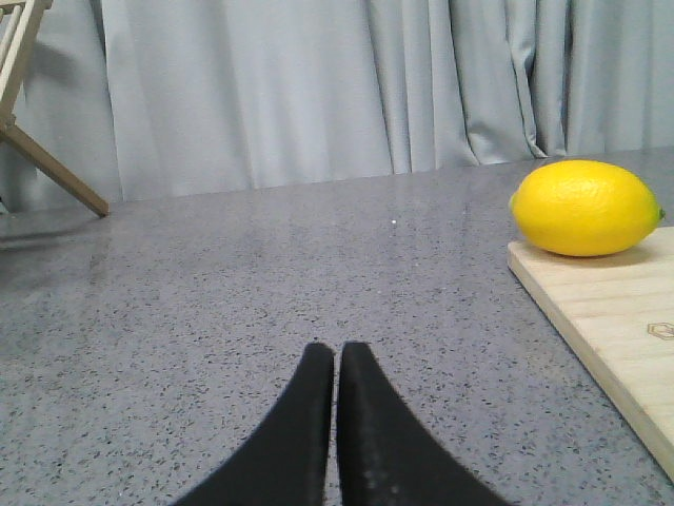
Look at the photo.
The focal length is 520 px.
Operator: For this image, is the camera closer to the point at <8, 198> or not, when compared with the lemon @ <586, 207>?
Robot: no
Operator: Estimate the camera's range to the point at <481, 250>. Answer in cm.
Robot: 43.2 cm, roughly.
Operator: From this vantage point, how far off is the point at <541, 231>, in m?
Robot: Its depth is about 0.341 m.
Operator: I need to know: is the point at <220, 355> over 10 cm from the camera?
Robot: yes
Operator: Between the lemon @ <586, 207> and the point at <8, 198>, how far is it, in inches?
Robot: 29.1 in or so.
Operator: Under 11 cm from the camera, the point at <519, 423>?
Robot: no
